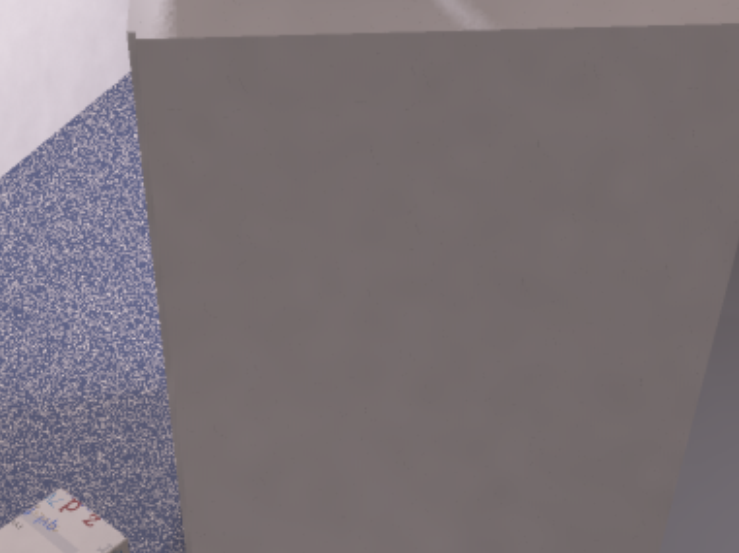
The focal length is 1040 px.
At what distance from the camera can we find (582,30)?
1.315ft

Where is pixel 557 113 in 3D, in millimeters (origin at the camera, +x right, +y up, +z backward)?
(77, 67, -421)

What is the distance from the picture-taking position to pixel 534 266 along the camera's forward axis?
46.6 centimetres

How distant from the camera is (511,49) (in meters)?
0.401

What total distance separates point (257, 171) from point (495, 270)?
0.118 meters

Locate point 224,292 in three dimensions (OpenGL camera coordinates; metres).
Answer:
(-0.061, -0.006, -0.448)

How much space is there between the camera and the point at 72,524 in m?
0.736

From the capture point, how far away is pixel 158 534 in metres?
0.889

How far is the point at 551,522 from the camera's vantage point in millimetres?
572

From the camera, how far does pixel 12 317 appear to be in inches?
44.16

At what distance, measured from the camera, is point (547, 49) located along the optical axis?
404mm

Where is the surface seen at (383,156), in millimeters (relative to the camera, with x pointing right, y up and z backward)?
(6, 49, -421)

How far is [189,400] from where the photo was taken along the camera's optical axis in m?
0.479
